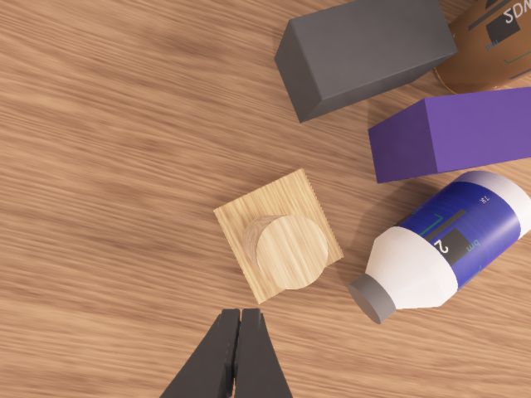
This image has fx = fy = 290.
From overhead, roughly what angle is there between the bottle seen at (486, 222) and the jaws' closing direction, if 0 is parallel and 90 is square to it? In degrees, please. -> 32
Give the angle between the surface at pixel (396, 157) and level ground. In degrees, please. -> 90
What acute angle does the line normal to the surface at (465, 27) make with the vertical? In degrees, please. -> 90
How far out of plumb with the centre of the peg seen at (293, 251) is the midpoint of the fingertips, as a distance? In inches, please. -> 1.3
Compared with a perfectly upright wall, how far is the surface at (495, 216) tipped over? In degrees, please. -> 77
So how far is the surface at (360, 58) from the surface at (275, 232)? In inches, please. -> 4.9
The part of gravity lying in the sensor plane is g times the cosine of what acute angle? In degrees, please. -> 79
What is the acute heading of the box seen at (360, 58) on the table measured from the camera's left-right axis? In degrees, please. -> 23
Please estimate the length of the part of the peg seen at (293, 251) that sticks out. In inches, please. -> 2.5
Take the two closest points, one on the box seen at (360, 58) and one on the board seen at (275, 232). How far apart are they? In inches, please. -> 1.4
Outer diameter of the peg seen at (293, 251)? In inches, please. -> 1.4
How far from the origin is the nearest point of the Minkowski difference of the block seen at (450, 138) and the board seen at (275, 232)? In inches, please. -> 2.1
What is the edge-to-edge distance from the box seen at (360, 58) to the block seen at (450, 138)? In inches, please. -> 0.9
